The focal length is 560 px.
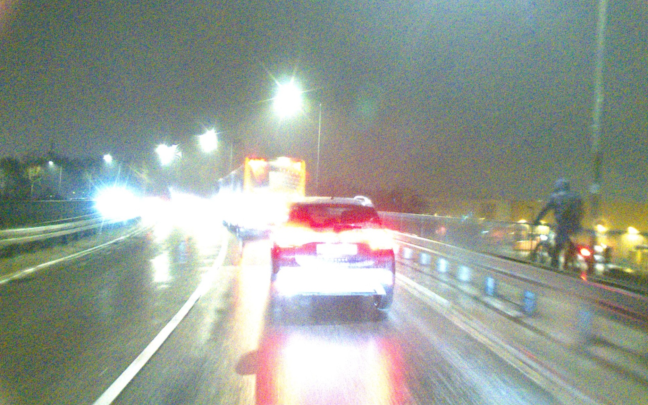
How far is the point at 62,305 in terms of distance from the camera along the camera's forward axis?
27.4ft

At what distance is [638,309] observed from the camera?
4847 mm

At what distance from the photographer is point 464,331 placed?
684cm

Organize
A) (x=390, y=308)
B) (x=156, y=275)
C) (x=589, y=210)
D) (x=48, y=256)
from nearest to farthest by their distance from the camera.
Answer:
(x=390, y=308), (x=589, y=210), (x=156, y=275), (x=48, y=256)

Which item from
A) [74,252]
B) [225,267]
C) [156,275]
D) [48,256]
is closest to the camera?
[156,275]

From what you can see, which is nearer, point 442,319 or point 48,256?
point 442,319

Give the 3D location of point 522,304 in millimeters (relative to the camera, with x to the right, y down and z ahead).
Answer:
(2810, 1375, 7937)

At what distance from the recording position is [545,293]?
6573 mm

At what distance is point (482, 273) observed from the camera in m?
8.29

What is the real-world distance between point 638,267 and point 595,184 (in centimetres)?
213

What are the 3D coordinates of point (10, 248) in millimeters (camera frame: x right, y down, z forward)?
(-7027, 980, 12636)

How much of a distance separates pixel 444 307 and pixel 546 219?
2936 millimetres

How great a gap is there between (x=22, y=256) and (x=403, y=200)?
1019cm

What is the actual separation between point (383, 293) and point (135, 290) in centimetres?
460

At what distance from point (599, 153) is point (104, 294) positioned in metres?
9.64

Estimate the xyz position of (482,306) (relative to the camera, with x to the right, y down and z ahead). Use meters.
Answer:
(2.27, 1.42, 8.00)

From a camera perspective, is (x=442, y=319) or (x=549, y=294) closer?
(x=549, y=294)

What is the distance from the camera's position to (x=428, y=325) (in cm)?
703

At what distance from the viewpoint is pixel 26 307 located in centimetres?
821

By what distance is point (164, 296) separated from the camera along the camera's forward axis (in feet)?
29.5

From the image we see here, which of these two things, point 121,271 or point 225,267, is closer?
point 121,271

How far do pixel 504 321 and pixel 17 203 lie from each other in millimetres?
18177

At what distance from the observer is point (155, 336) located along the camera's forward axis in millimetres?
6450
